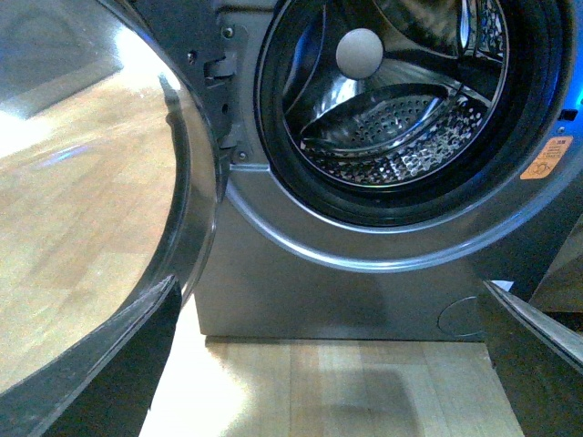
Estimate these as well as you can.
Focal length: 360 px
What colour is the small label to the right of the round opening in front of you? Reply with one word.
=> Orange
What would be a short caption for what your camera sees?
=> Front-loading washer with its door open
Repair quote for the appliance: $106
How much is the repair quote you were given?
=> $106
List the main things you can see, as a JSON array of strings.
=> ["washing machine", "open round door", "metal drum", "rubber door seal", "orange label", "floor", "gripper fingers"]
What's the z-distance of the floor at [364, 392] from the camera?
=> 24.9 in
